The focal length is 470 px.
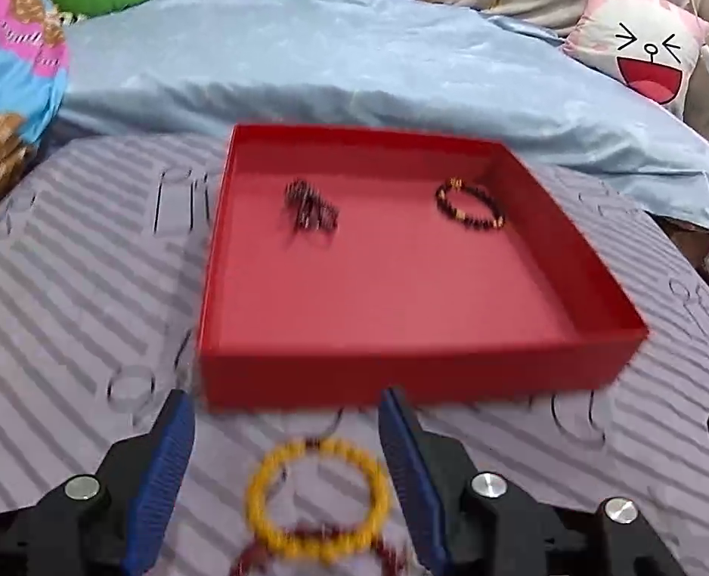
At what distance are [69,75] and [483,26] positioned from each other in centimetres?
98.6

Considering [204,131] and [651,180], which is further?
[651,180]

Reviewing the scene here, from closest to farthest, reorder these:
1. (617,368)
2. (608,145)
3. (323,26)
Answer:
(617,368) → (608,145) → (323,26)

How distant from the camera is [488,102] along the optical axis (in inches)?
21.76

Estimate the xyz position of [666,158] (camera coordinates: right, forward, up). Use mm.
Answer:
(511, 604, 198)

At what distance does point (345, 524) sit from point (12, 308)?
236mm

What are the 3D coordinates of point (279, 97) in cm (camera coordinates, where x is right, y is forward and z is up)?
(-8.1, 49.1, 21.7)

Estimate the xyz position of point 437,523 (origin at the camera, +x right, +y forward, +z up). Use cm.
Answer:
(1.6, 7.4, -4.1)

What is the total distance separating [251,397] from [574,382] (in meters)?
0.178

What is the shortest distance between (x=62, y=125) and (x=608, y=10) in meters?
1.277

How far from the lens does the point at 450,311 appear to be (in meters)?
0.293

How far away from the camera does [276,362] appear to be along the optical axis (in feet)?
0.628

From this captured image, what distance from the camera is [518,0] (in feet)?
3.638

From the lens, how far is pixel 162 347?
0.238 m

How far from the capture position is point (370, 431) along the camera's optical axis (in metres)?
0.222

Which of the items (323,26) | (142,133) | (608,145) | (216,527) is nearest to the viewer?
(216,527)

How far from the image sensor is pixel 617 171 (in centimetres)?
60.2

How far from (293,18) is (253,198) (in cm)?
64.8

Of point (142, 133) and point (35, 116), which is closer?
point (35, 116)

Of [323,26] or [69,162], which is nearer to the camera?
[69,162]

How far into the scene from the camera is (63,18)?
720mm

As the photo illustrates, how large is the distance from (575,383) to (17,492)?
297mm

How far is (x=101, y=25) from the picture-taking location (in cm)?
69.9
